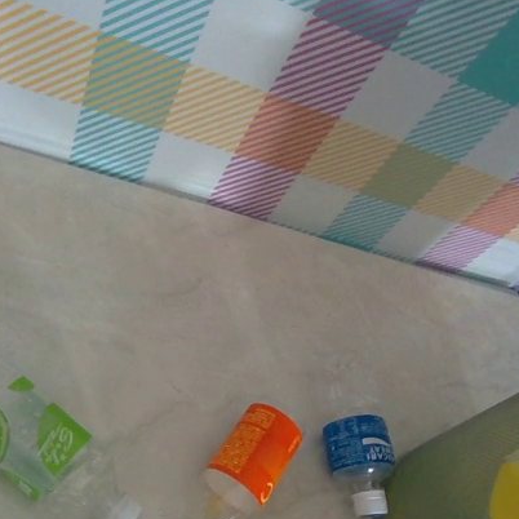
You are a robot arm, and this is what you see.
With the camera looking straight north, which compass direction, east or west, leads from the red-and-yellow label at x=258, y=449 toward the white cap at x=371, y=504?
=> east
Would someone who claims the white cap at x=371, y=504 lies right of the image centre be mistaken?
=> no
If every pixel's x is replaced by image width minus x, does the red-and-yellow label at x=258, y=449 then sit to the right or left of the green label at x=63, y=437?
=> left
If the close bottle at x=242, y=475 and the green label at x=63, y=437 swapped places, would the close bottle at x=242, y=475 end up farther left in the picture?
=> yes
